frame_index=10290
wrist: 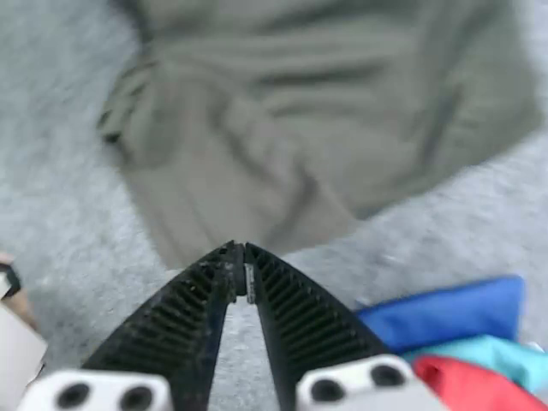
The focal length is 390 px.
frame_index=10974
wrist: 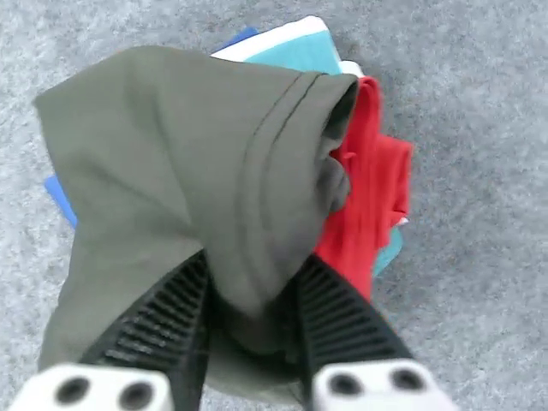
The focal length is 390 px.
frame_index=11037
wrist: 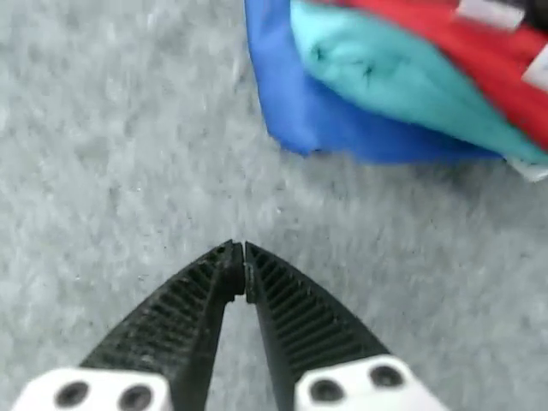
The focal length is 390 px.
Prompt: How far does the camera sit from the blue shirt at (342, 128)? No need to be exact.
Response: 6 inches.

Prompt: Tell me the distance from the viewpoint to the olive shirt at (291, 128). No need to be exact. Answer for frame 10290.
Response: 8 inches.

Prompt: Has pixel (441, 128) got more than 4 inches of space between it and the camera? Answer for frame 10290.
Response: Yes.

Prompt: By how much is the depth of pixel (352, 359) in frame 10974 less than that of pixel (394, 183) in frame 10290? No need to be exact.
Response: 5 inches.

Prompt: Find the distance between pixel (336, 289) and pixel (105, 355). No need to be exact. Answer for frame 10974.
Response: 2 inches.

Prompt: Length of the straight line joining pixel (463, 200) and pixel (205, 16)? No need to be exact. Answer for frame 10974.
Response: 8 inches.

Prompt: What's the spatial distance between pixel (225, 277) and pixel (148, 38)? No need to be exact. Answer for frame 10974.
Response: 9 inches.

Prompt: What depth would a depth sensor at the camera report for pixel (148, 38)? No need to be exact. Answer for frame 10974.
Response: 11 inches.

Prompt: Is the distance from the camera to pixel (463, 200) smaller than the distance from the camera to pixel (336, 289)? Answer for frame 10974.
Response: No.

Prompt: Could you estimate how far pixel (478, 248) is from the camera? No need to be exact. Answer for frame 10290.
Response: 10 inches.

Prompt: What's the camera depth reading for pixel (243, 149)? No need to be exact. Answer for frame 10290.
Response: 8 inches.

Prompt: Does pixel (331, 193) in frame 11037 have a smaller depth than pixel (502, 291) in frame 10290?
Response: Yes.

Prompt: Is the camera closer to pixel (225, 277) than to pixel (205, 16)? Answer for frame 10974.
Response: Yes.

